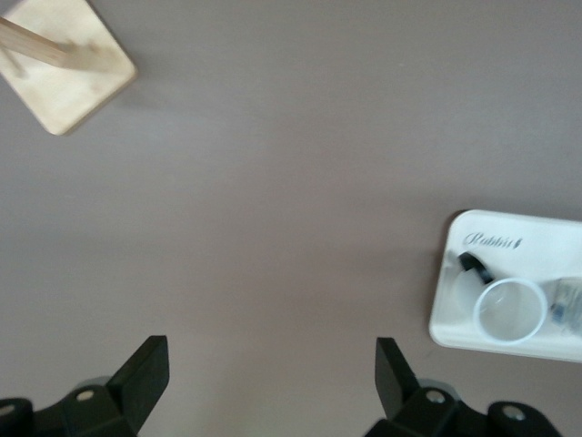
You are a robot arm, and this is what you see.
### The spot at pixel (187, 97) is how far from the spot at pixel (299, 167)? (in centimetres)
19.1 centimetres

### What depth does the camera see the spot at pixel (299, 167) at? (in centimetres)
52.5 centimetres

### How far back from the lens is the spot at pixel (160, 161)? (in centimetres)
52.7 centimetres

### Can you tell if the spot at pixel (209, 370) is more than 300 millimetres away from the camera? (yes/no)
Yes

